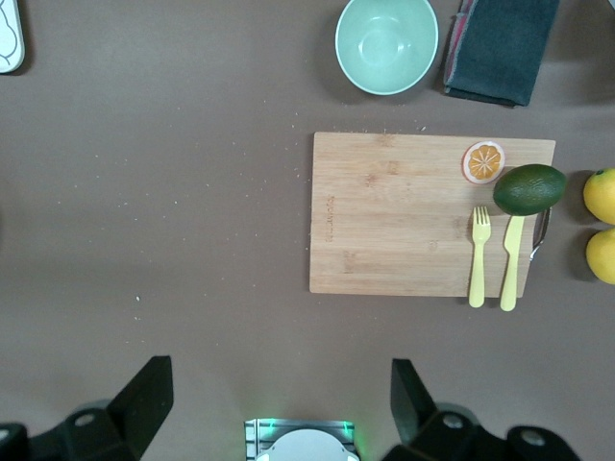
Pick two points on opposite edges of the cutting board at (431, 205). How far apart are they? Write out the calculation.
Actual size ≈ 23.4 cm
Edges: (429, 295), (434, 137)
Size in the image = √((434 − 429)² + (295 − 137)²) = 158 px
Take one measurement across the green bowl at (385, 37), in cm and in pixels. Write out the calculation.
Actual size ≈ 11.8 cm
Edges: (335, 47), (436, 47)
Size in the image = 436 − 335 = 101 px
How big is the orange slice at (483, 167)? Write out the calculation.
Actual size ≈ 5.7 cm
Edges: (483, 141), (483, 183)
Size in the image = 183 − 141 = 42 px
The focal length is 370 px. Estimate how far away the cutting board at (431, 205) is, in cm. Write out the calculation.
Depth = focal length × actual size / size in the image = 370 × 23.4 / 158 = 54.8 cm
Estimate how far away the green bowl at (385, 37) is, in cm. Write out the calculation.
Depth = focal length × actual size / size in the image = 370 × 11.8 / 101 = 43.2 cm
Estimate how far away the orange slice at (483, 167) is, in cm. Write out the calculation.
Depth = focal length × actual size / size in the image = 370 × 5.7 / 42 = 50.2 cm
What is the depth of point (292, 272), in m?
0.574
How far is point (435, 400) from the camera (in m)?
0.642
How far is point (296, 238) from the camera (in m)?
0.558
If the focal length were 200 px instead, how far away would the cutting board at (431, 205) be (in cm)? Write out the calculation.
Depth = focal length × actual size / size in the image = 200 × 23.4 / 158 = 29.6 cm
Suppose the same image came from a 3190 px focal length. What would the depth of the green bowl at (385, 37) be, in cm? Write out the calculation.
Depth = focal length × actual size / size in the image = 3190 × 11.8 / 101 = 372.7 cm
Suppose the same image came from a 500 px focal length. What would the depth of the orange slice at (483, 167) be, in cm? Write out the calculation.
Depth = focal length × actual size / size in the image = 500 × 5.7 / 42 = 67.9 cm
